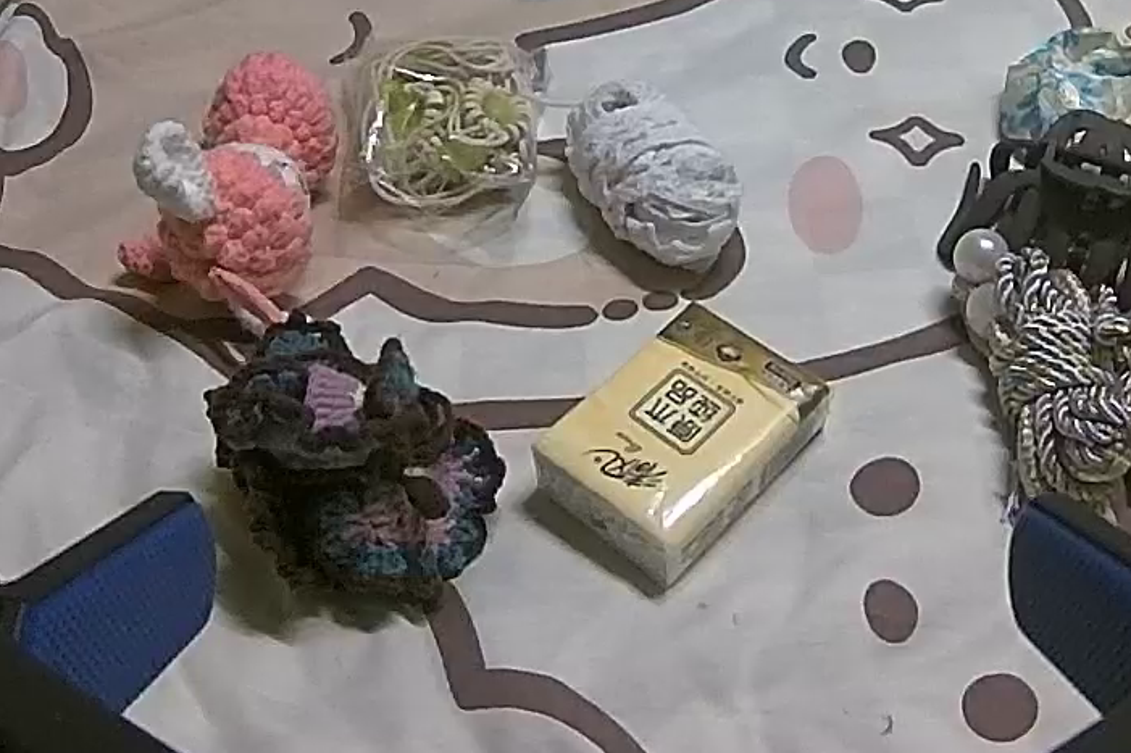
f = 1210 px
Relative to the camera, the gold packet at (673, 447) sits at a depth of 34 cm.
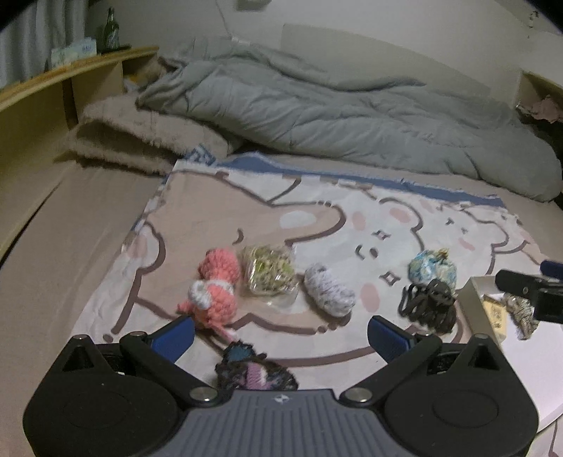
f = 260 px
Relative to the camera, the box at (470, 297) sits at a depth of 33 cm.
